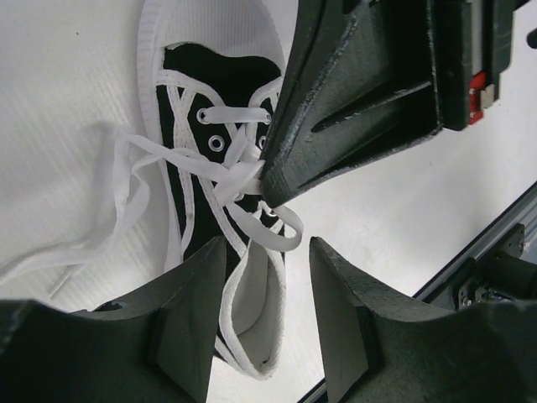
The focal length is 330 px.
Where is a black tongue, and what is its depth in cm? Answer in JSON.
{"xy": [236, 77], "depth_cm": 18.8}
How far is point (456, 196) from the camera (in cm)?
43.4
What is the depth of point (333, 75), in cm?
12.2
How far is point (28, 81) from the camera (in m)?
0.17
